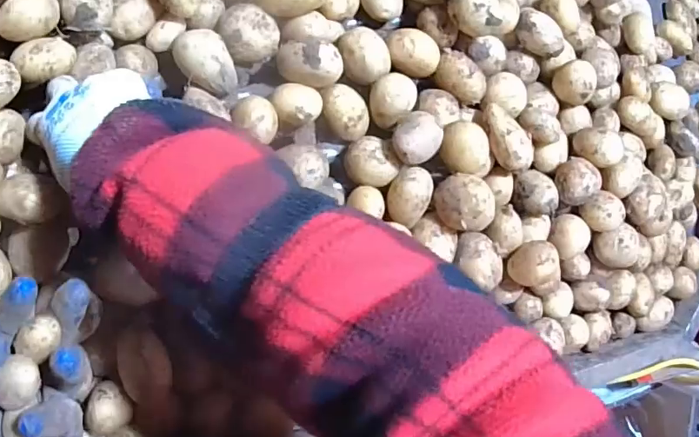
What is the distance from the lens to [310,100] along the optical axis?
439 millimetres

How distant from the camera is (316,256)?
0.21m

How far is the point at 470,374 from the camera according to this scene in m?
0.18

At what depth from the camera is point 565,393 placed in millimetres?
174

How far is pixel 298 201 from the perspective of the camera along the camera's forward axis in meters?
0.25

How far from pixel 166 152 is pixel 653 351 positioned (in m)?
0.58

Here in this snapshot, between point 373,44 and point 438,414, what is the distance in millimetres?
345

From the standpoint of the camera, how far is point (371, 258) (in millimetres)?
218

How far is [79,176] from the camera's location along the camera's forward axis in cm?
24.8

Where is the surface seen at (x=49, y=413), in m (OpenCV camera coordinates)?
(-0.161, 0.100, 0.241)

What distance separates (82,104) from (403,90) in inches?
10.07

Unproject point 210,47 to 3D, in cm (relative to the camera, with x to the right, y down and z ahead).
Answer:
(-10.4, -14.2, 40.7)

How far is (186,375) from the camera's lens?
0.40 meters

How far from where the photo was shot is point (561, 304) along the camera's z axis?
1.698 ft

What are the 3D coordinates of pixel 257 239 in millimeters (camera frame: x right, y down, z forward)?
(-40, 9, 230)

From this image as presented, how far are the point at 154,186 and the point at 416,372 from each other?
5.46 inches
